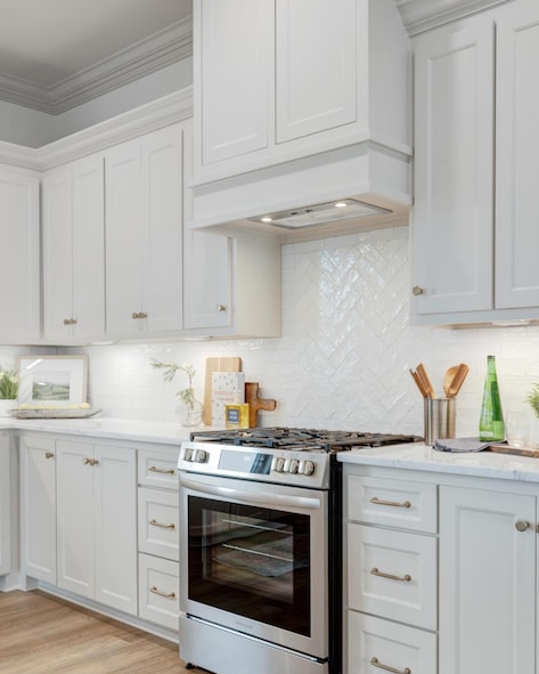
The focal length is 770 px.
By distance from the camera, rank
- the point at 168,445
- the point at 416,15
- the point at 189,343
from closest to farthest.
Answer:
the point at 416,15 → the point at 168,445 → the point at 189,343

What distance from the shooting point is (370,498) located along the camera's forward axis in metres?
2.58

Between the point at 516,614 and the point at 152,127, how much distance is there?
281cm

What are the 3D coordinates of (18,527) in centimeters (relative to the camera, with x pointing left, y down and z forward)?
(137, 104, 424)

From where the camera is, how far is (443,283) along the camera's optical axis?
2.72 meters

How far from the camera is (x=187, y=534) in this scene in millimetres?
3118

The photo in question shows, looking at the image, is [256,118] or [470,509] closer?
[470,509]

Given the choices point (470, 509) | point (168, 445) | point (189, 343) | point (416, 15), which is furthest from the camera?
point (189, 343)

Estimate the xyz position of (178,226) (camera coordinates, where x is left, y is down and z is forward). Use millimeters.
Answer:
(446, -541, 3760)

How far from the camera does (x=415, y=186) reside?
9.21ft

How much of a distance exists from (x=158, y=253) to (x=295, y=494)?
1649mm

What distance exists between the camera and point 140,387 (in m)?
4.48

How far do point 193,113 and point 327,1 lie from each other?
1057 mm

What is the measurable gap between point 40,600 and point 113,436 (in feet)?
3.65

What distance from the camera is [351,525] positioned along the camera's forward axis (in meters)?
2.63

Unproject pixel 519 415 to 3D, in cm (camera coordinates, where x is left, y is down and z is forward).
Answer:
(-90, 28, 279)

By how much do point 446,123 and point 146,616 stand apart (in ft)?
7.94

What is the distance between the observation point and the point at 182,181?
3.74m

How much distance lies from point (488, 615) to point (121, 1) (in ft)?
10.7

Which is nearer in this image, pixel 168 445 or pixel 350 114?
pixel 350 114

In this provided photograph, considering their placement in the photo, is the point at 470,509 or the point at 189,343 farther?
the point at 189,343

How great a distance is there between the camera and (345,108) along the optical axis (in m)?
2.69

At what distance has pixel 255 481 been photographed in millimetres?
2826
